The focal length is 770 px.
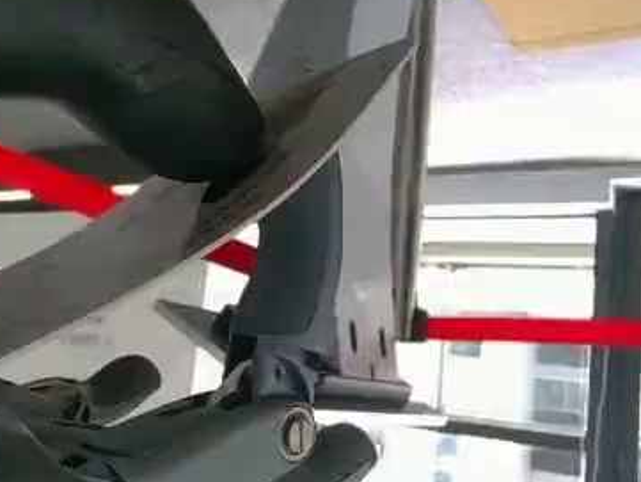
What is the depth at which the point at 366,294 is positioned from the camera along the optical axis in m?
1.216

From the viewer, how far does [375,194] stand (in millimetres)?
1279

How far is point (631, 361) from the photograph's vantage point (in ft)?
9.643

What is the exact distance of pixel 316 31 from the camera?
4.052 ft

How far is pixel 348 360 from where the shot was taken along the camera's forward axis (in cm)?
114.6

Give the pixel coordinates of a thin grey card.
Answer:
[94,258]

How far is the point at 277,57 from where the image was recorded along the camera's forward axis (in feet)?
4.117
